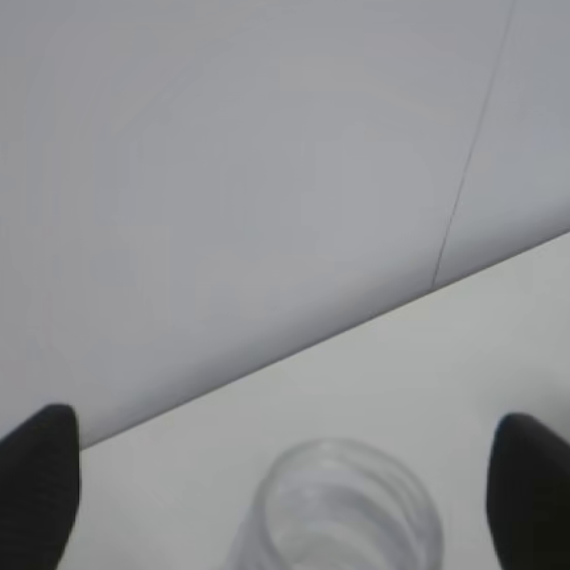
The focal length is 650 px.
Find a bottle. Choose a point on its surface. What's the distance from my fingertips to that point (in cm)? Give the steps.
Where the fingertips would meet: pixel (294, 458), depth ~ 12.0 cm
Bottle: pixel (335, 528), depth ~ 29.6 cm
Ahead = object depth - fingertip depth = 29.6 - 12.0 = 17.6 cm
Right of the fingertips ~ 2.3 cm
Down from the fingertips ~ 8.4 cm
Total distance = sqrt(ahead**2 + right**2 + down**2) = sqrt(17.6**2 + 2.3**2 + 8.4**2) = 19.6 cm
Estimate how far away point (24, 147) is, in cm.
23.9
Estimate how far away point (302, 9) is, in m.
0.29
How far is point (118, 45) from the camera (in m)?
0.24
